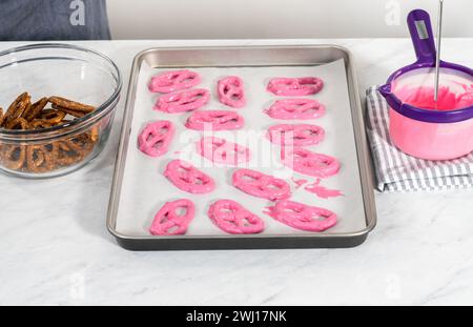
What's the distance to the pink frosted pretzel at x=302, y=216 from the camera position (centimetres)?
133 cm.
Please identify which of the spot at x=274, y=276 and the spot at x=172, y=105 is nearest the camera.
The spot at x=274, y=276.
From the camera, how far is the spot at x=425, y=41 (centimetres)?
142 cm.
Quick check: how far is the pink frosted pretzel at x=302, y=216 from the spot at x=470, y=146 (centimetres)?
24 cm.
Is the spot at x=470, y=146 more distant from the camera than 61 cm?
Yes.
